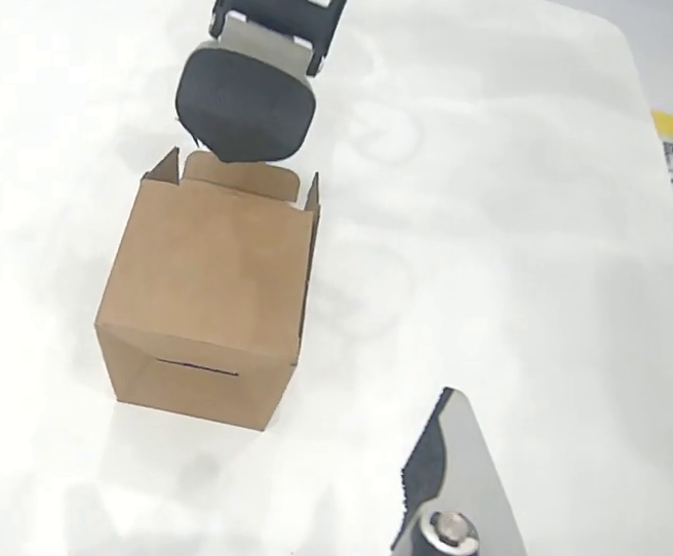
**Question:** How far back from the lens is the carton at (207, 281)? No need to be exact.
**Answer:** 20 centimetres

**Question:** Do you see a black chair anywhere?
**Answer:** no

